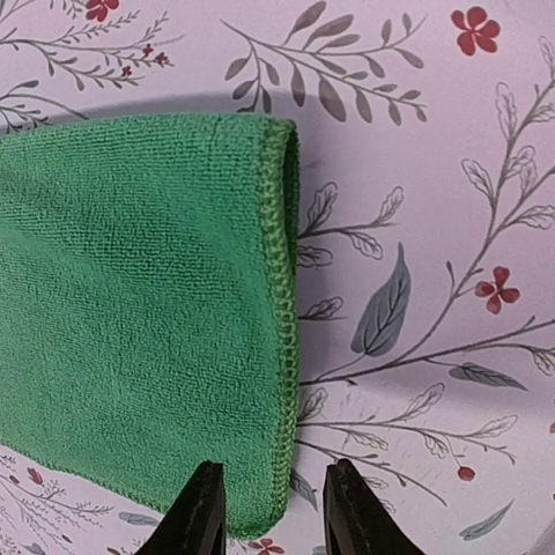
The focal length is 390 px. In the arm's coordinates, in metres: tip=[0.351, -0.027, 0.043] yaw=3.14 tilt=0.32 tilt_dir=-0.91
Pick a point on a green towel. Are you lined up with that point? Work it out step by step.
Green towel: pixel (96, 272)
Going straight down, the gripper lands at: (290, 424)
Error right in the image: about -0.065 m
Error up in the image: about 0.048 m
Image right, in the arm's axes = (cos(yaw), sin(yaw)) = (cos(3.14), sin(3.14)) = (-1.000, 0.002)
Image up, in the arm's axes = (-sin(yaw), cos(yaw)) = (-0.002, -1.000)
Move = error right * image right + error up * image up = -0.065 * (-1.000, 0.002) + 0.048 * (-0.002, -1.000) = (0.065, -0.048) m
Target = tip + move = (0.351, -0.027) + (0.065, -0.048) = (0.416, -0.075) m
Length of the move = sqrt(0.065^2 + (-0.048)^2) = 0.081 m
Lined up (within 0.02 m)? 0.081 >= 0.02, so no
